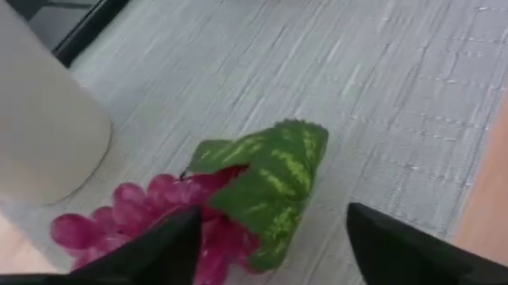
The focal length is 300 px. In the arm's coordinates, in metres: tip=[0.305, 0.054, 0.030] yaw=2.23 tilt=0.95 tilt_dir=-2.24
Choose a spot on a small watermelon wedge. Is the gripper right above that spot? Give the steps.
Small watermelon wedge: at (266, 185)
Where the gripper would land: (279, 224)
Offset right in the picture ≈ -0.002 m
Offset up in the picture ≈ 0.013 m
Picture right, in the arm's axes = (cos(yaw), sin(yaw)) = (cos(2.23), sin(2.23)) = (-0.612, 0.790)
Picture up, in the arm's axes = (-sin(yaw), cos(yaw)) = (-0.790, -0.612)
Move = offset right · picture right + offset up · picture up = -0.002 · (-0.612, 0.790) + 0.013 · (-0.790, -0.612) = (-0.009, -0.010) m
Goal = tip + move = (0.305, 0.054) + (-0.009, -0.010) = (0.296, 0.044) m
Length of the move = √((-0.009)² + (-0.010)²) = 0.013 m
Lined up (within 0.02 m)? 0.013 < 0.02, so yes
